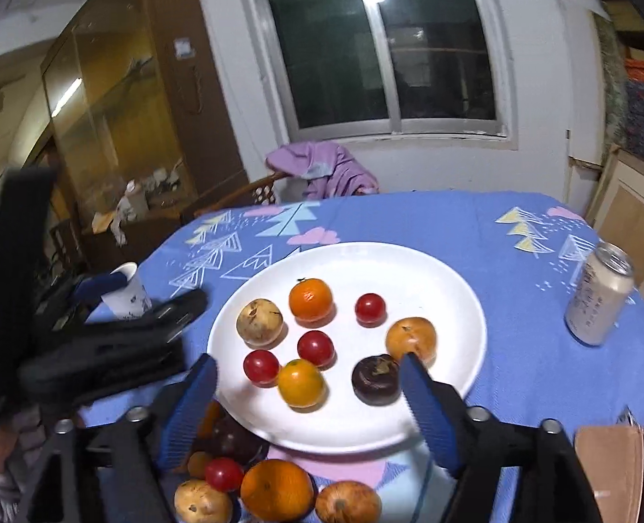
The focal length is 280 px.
the point at [513, 283] camera range = 11.4 inches
sensor-to-point at [285, 437] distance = 6.5 inches
the point at [128, 118] camera range = 41.2 inches
the point at [244, 374] distance from lens = 9.4 inches
the point at [204, 169] observed depth = 46.6 inches
the point at [168, 130] depth value = 39.1 inches
the point at [515, 474] camera distance = 4.8 inches
straight-line distance the point at [513, 283] to the point at [244, 374] = 12.6 inches
